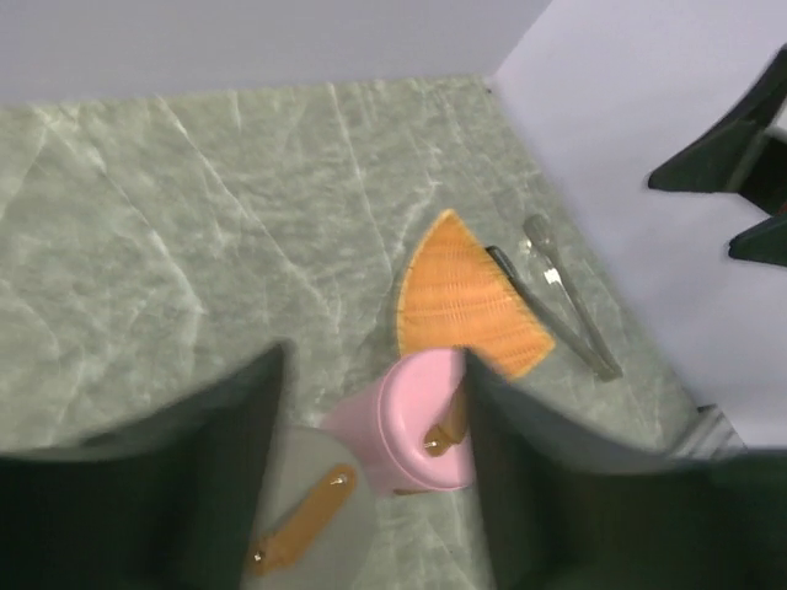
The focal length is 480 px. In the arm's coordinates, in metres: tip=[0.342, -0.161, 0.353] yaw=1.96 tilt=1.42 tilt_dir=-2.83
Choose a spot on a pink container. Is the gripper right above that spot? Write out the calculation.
Pink container: pixel (384, 423)
Going straight down, the gripper lands at: (208, 489)
Gap right in the image ≈ 0.097 m
Gap up in the image ≈ 0.036 m
Image right, in the arm's axes = (cos(yaw), sin(yaw)) = (cos(1.96), sin(1.96)) = (-0.379, 0.925)
Image up, in the arm's axes = (-sin(yaw), cos(yaw)) = (-0.925, -0.379)
Move = gap right × image right + gap up × image up = 0.097 × (-0.379, 0.925) + 0.036 × (-0.925, -0.379) = (-0.070, 0.076) m
Target = tip + move = (0.342, -0.161) + (-0.070, 0.076) = (0.272, -0.085) m
Length of the move = √((-0.070)² + 0.076²) = 0.103 m
Lined up (within 0.02 m)? 0.103 ≥ 0.02, so no
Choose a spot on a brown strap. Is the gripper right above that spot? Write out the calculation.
Brown strap: pixel (279, 547)
Going straight down, the gripper lands at: (208, 489)
Gap right in the image ≈ 0.022 m
Gap up in the image ≈ -0.050 m
Image right, in the arm's axes = (cos(yaw), sin(yaw)) = (cos(1.96), sin(1.96)) = (-0.379, 0.925)
Image up, in the arm's axes = (-sin(yaw), cos(yaw)) = (-0.925, -0.379)
Move = gap right × image right + gap up × image up = 0.022 × (-0.379, 0.925) + (-0.050) × (-0.925, -0.379) = (0.038, 0.039) m
Target = tip + move = (0.342, -0.161) + (0.038, 0.039) = (0.380, -0.122) m
Length of the move = √(0.038² + 0.039²) = 0.054 m
Lined up (within 0.02 m)? 0.054 ≥ 0.02, so no
